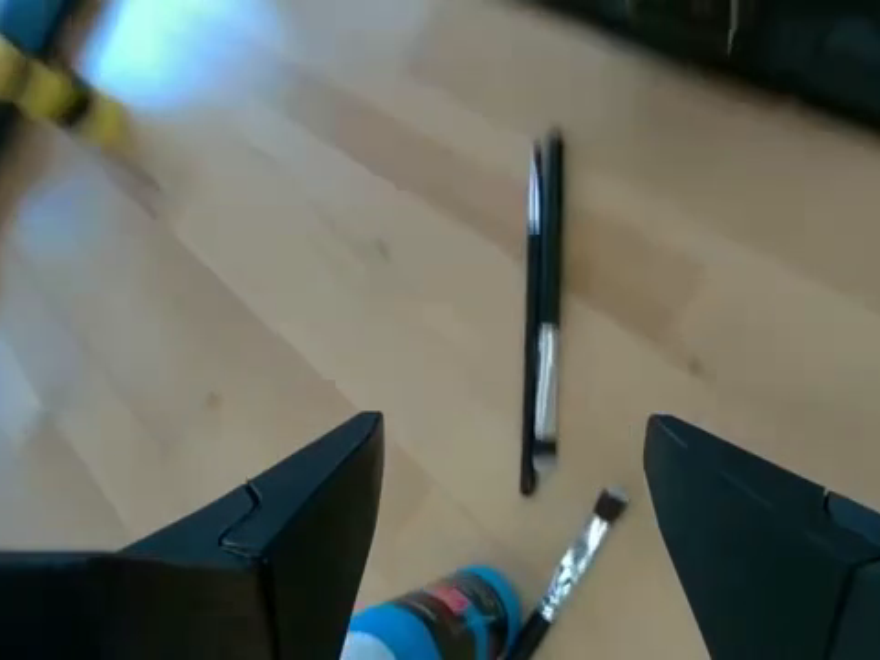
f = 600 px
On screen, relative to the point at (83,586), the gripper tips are higher.
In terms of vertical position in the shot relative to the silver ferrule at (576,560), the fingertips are further up.
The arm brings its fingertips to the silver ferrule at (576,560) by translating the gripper 32 mm right, 93 mm down and 77 mm forward.
